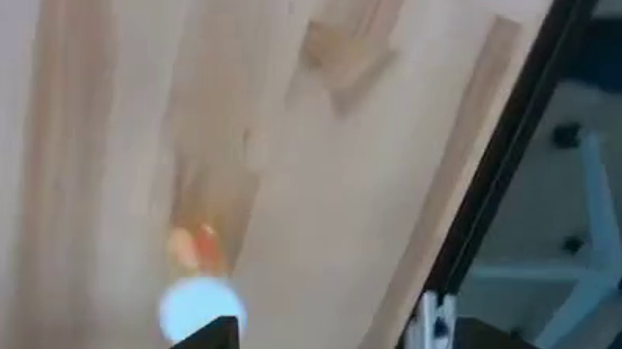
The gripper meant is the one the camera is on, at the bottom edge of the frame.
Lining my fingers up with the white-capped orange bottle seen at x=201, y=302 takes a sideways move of 42 mm to the left.
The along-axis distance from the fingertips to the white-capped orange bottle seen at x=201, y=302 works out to 48 mm.
